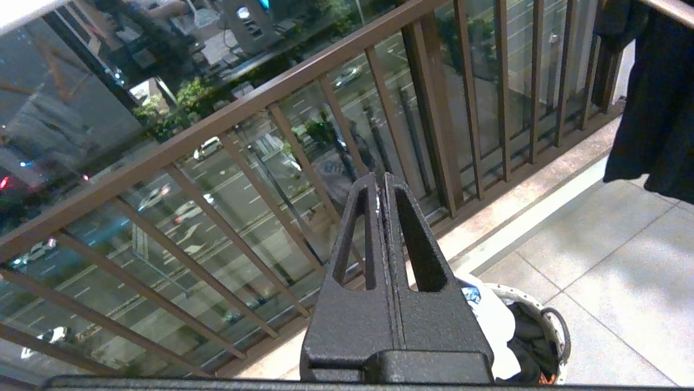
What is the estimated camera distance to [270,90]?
74.0 cm

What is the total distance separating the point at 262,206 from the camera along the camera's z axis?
3.182 ft

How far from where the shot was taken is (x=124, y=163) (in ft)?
2.53

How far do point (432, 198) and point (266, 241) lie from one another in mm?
618

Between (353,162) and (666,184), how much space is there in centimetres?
76.8

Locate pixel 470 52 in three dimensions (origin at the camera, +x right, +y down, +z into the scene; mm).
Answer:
(343, -407, 974)

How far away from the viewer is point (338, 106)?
0.89 meters

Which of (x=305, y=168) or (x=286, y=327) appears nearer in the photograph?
(x=305, y=168)

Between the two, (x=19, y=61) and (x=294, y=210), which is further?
(x=294, y=210)

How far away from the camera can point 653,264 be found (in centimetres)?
132.4

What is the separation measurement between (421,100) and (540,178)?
681mm

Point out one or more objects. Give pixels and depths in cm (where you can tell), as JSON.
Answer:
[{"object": "laundry basket", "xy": [553, 321]}, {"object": "black garment", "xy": [656, 108], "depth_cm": 77.1}]

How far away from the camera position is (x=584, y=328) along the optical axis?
126.9cm

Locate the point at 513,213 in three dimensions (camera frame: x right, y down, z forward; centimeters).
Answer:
(62.3, 4.8, 131.7)

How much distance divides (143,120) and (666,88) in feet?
3.62

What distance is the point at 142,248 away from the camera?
88.3 cm

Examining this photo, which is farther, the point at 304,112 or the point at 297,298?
the point at 297,298

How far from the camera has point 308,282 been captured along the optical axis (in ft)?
4.08
